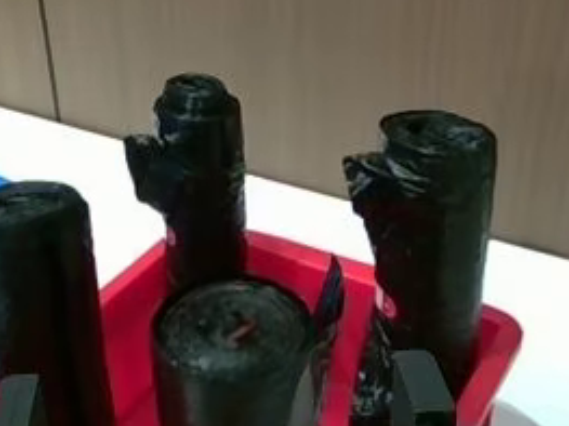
1. The surface at [442, 91] is further than the surface at [81, 331] by how much?
A. 18 inches B. 5 inches C. 9 inches
C
2. how far between the surface at [81, 331] and the surface at [442, 91]
A. 26 inches B. 12 inches
B
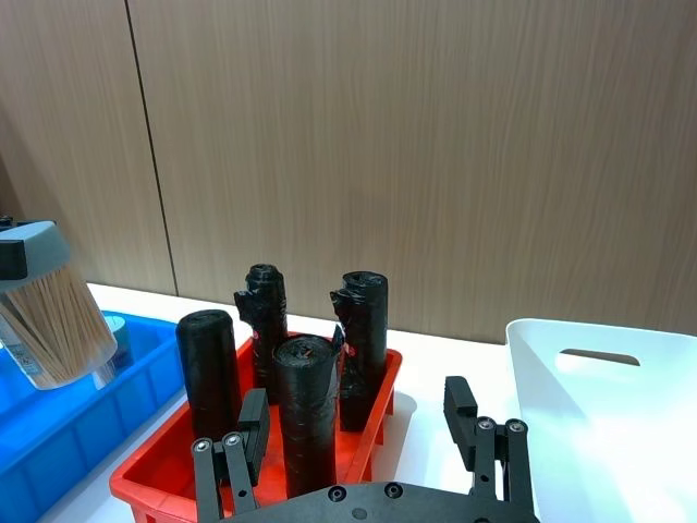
3. The surface at [115, 151] is further than the surface at [47, 446] by how much?
A. 7 inches B. 13 inches C. 3 inches D. 27 inches
B
4. how far between the surface at [630, 353] and the surface at [244, 114]
A. 35 inches B. 22 inches
B
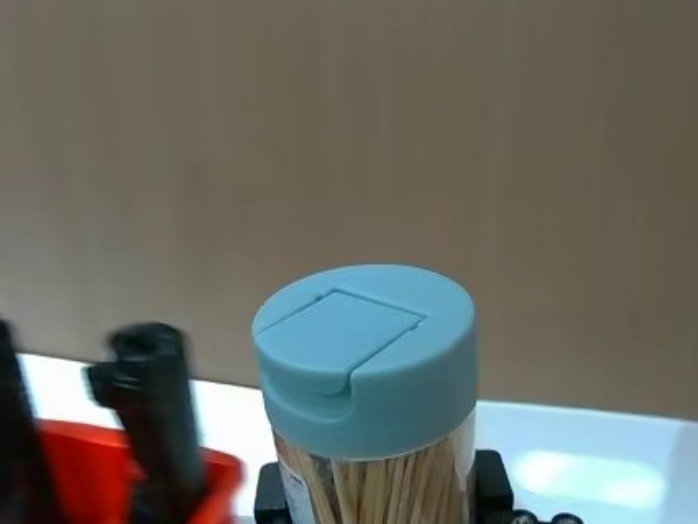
5. how far between the surface at [280, 406] and the surface at [250, 432]
A. 4 inches B. 17 inches C. 36 inches D. 8 inches
B
